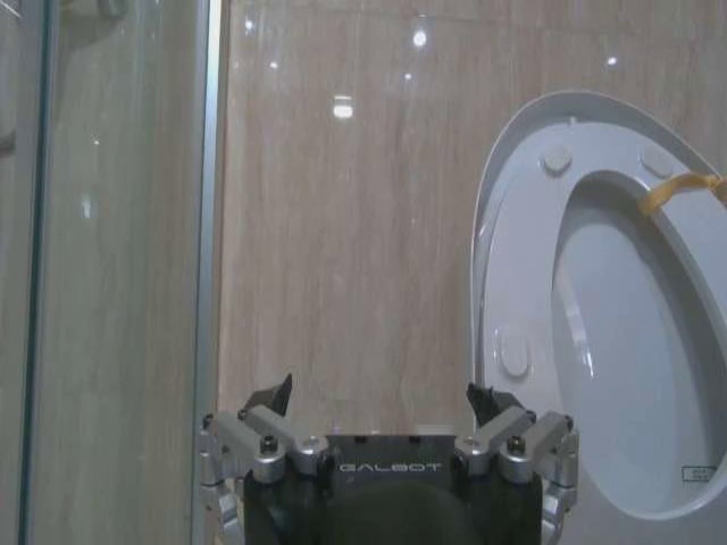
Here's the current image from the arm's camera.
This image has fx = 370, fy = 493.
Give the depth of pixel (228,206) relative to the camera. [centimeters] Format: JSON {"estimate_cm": 75}
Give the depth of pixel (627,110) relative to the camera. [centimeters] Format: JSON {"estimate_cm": 51}
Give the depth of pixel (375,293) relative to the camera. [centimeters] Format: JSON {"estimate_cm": 74}
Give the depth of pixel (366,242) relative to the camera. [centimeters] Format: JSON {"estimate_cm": 75}
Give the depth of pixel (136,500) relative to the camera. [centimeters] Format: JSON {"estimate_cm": 64}
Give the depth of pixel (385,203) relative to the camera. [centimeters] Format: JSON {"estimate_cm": 75}
